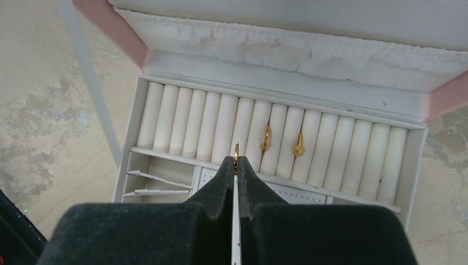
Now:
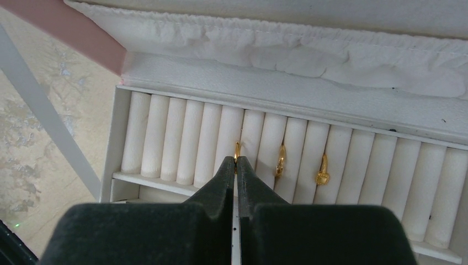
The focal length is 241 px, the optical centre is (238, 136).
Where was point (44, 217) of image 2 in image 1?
[55, 199]
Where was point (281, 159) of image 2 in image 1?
[267, 135]
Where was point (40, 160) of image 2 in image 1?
[55, 148]
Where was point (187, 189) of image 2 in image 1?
[192, 159]
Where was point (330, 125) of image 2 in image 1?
[304, 109]
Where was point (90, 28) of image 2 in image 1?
[126, 29]
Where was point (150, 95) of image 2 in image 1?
[164, 85]
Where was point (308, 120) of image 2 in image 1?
[288, 105]
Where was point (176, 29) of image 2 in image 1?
[192, 31]
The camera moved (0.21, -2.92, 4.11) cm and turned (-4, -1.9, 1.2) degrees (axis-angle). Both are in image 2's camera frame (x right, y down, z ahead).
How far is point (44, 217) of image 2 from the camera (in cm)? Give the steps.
In image 1: (55, 199)
Lens distortion: small
Without the rotation = (55, 199) rotated by (4, 1.9, -1.2) degrees = (71, 184)
Parallax in y = 184 - 217 = -33 px
Pixels from centre = 184 - 136 = 48 px
Depth = (focal length * move down - pixels from centre * move ahead) / parallax = (241 * (-2.92) - 48 * 4.11) / (-33) = (-703.72 - 197.28) / (-33) = -901 / (-33) = 27.3 cm
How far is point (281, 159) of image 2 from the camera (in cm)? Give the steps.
In image 1: (267, 135)
Lens distortion: small
Without the rotation = (267, 135) rotated by (4, 1.9, -1.2) degrees = (275, 117)
Parallax in y = 117 - 159 = -42 px
Pixels from centre = 117 - 136 = -19 px
Depth = (focal length * move down - pixels from centre * move ahead) / parallax = (241 * (-2.92) - (-19) * 4.11) / (-42) = (-703.72 - (-78.09)) / (-42) = -625.63 / (-42) = 14.9 cm
